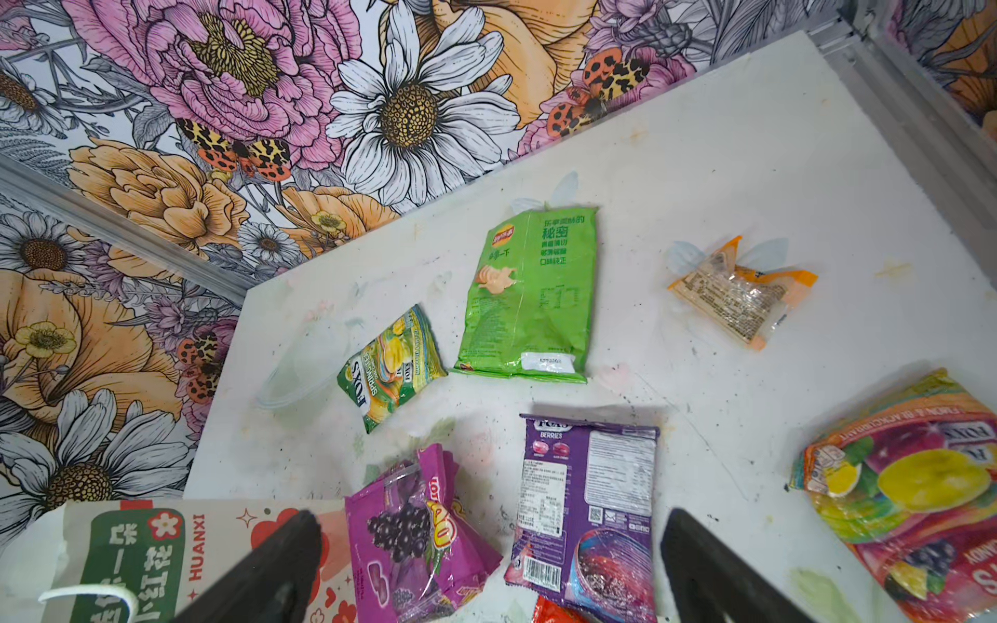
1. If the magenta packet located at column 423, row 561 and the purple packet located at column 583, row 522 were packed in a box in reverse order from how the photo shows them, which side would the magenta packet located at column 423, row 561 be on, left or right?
right
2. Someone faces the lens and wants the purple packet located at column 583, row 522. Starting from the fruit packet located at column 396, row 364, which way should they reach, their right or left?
left
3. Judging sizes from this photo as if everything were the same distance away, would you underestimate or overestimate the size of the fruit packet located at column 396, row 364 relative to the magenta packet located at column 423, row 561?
underestimate
